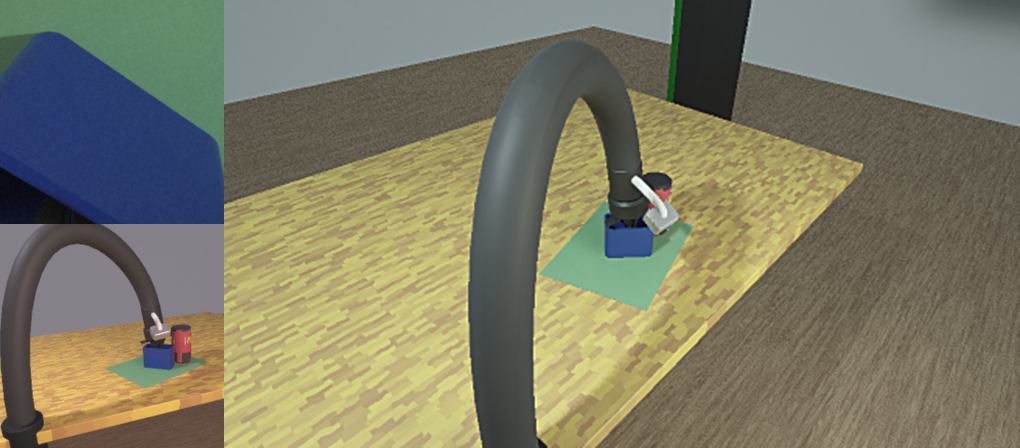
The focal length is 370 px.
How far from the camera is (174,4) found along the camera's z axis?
0.131 meters

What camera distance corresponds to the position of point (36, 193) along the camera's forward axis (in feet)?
0.502

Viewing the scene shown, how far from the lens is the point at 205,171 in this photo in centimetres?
13.6

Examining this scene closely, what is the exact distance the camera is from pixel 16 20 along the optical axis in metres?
0.143

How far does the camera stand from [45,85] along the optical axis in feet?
0.374

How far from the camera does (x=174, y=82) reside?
14.8cm

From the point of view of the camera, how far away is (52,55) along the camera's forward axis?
0.129m

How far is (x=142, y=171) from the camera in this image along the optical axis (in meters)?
0.114
